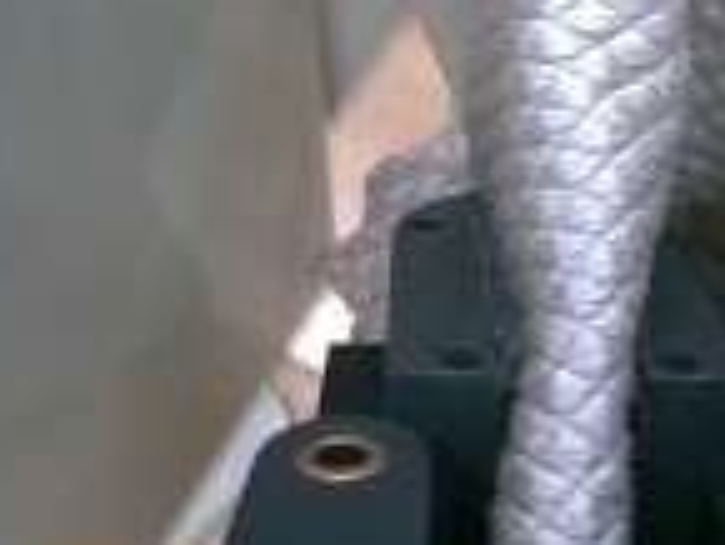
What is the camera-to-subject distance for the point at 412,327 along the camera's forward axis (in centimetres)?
8.4

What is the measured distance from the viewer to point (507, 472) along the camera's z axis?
0.262 feet

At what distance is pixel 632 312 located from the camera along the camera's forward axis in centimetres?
8.4

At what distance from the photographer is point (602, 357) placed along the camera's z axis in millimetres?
81

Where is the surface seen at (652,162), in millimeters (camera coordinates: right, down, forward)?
(24, -9, 87)

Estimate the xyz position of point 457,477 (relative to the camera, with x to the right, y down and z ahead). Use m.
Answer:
(0.007, 0.015, 0.081)

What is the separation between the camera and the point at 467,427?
7.9 cm

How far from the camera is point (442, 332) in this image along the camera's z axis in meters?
0.08

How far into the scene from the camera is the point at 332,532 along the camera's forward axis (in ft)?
0.21

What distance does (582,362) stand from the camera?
81 millimetres

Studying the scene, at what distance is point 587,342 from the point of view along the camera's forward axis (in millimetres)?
82
